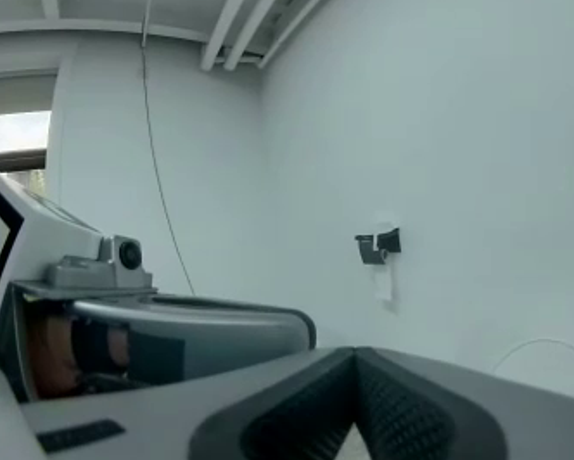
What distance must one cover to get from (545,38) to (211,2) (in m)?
1.776

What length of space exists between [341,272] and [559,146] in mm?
1118

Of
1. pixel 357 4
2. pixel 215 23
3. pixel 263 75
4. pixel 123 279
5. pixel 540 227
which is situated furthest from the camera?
pixel 263 75

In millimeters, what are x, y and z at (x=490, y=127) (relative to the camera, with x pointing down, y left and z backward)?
(-328, -624, -623)

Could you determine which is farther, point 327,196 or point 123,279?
point 327,196

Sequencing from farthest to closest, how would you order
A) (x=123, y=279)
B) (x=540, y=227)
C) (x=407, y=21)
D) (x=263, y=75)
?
(x=263, y=75), (x=407, y=21), (x=540, y=227), (x=123, y=279)

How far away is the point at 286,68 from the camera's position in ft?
5.281

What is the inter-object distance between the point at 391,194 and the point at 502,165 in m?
0.459

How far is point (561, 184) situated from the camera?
1.519 feet

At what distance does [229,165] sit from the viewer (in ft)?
5.964

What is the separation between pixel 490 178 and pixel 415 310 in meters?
0.609

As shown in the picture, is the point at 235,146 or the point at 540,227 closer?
the point at 540,227

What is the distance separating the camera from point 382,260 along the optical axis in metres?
1.001

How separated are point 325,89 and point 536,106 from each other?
3.403 ft

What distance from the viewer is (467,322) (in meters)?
0.772

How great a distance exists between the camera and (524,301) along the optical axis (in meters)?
0.586

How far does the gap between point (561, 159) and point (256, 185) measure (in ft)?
5.661

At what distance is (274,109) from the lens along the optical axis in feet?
5.908

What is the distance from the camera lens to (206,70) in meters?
1.810

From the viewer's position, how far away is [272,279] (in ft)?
6.036

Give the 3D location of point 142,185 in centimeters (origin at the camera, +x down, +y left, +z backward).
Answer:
(-25.9, 89.6, -156.7)

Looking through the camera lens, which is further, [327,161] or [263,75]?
[263,75]

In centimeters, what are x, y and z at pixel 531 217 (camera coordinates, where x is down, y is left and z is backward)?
(-3.2, -70.4, -55.1)
